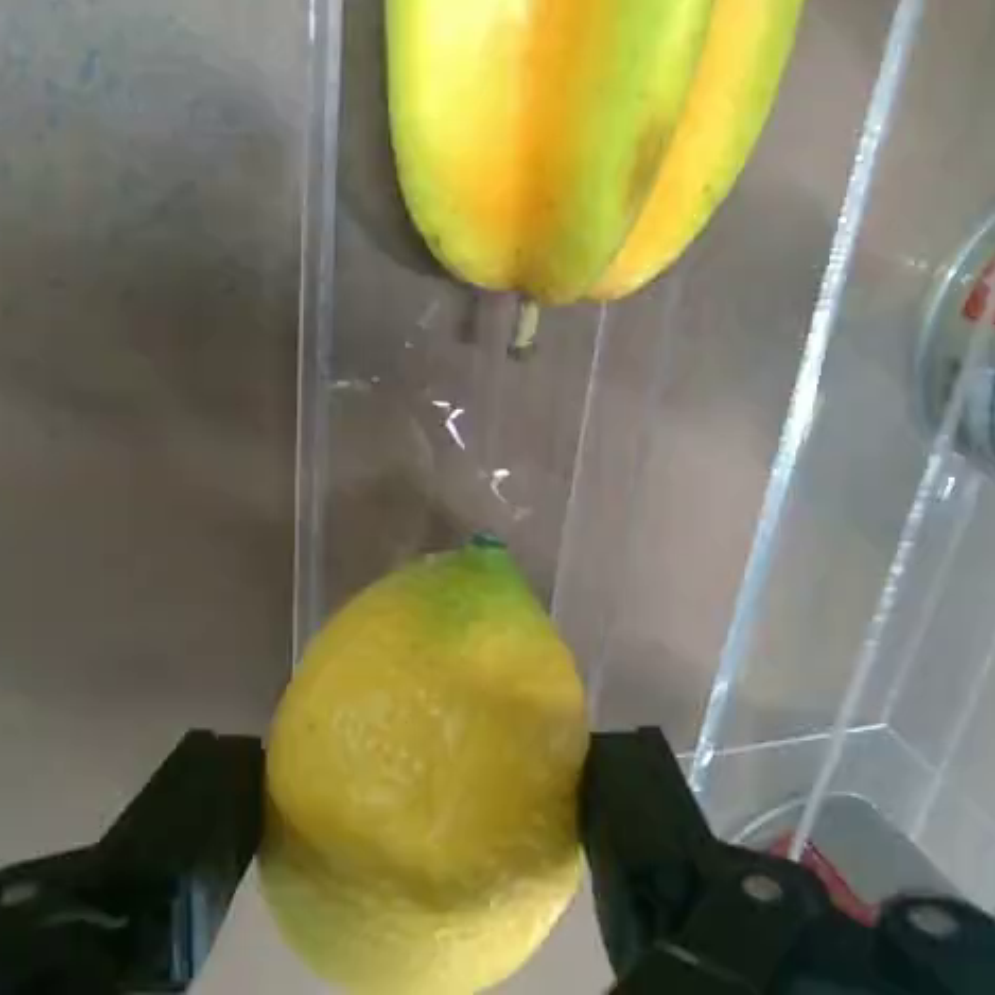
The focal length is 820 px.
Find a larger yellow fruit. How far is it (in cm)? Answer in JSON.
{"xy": [578, 115], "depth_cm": 12.2}
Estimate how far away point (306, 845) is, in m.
0.12
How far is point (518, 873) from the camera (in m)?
0.12
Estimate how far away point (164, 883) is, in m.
0.09
